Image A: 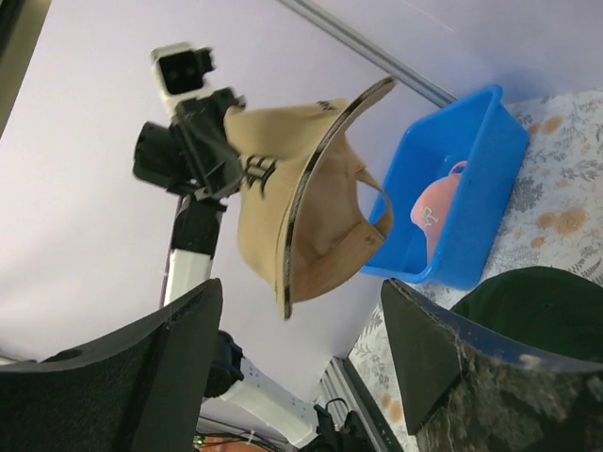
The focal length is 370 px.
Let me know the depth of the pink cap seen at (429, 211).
734 millimetres
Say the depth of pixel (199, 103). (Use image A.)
356 millimetres
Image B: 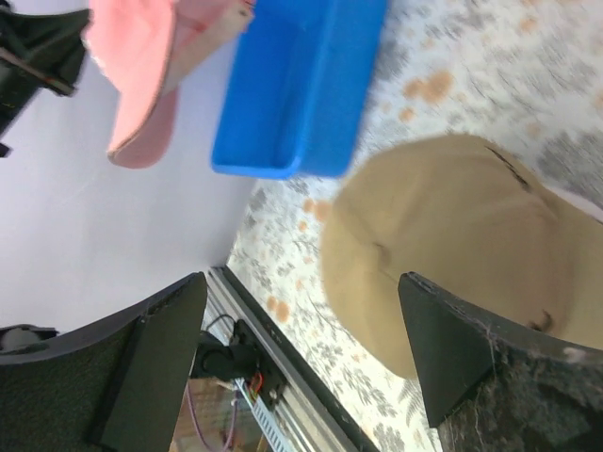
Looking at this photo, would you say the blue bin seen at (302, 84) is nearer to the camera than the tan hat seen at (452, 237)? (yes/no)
no
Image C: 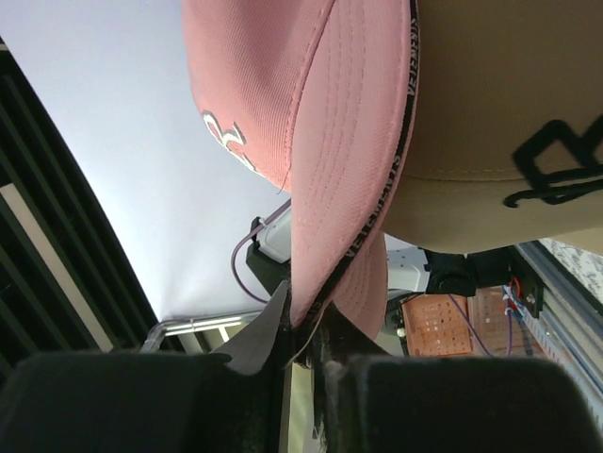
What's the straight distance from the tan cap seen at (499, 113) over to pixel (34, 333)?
2452 millimetres
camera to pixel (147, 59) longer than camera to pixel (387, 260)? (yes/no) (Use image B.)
yes
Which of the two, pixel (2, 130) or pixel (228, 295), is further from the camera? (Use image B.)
pixel (228, 295)
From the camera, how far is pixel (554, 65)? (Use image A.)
609 millimetres
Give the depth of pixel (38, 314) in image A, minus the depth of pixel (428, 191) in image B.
634 millimetres
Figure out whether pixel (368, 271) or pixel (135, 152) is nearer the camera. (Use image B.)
pixel (368, 271)
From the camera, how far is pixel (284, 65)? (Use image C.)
139 millimetres
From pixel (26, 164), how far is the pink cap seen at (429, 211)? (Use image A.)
857 millimetres
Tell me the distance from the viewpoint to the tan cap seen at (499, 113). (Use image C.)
126 millimetres
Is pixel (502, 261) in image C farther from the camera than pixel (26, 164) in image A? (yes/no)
no
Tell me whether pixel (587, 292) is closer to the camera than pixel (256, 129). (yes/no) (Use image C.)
no
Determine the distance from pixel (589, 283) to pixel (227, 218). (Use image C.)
772 millimetres
